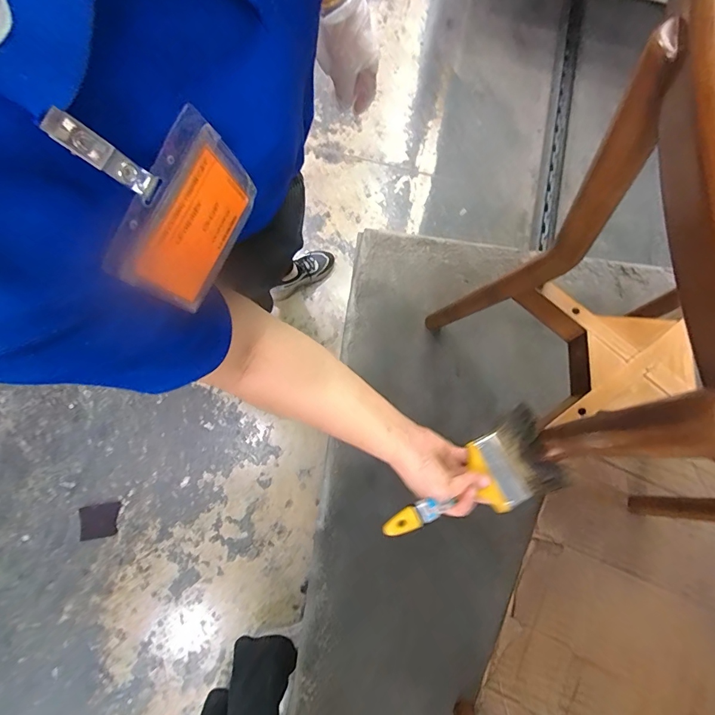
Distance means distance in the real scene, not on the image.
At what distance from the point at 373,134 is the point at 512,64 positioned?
2.223 ft

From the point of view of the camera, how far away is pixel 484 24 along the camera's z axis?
169.6cm

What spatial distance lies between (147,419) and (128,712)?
31.41 inches

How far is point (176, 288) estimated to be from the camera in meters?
0.26

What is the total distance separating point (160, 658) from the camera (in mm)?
1158

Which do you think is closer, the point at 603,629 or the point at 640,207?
the point at 603,629

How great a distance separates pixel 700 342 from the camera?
0.22 m

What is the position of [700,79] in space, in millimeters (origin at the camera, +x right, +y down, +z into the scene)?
(188, -153, 219)

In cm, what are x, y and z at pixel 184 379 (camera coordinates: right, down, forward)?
(-15.6, 2.0, 35.9)

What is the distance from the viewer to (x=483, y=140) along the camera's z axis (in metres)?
1.57

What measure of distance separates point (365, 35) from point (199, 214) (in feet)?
1.59

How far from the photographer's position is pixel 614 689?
79.3 centimetres

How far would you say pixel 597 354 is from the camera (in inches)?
21.45

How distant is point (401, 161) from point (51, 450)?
5.154ft

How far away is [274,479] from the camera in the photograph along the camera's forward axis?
4.160 ft

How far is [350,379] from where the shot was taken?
47.0cm

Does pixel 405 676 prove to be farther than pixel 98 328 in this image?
Yes

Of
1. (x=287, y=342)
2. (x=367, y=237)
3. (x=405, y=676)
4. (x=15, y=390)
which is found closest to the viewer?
(x=287, y=342)

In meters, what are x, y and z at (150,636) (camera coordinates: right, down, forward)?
(-0.603, 0.812, 1.160)

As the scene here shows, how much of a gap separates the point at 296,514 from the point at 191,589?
14.83 inches

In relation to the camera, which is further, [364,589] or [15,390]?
[15,390]

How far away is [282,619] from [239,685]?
280 millimetres

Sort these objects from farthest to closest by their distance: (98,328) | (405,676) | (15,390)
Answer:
(15,390)
(405,676)
(98,328)
